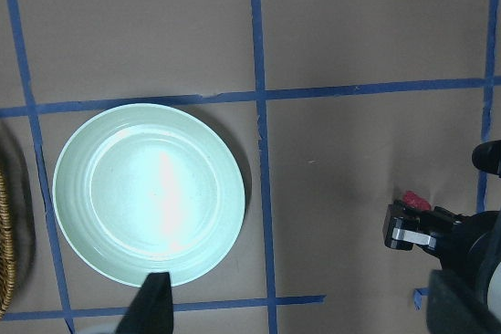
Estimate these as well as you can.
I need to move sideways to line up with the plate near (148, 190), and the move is 14.7 centimetres left.
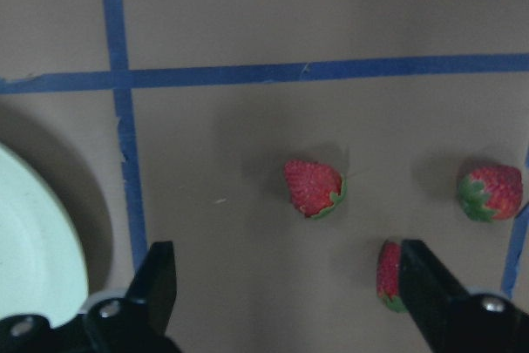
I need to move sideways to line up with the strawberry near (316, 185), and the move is 1.9 centimetres right.
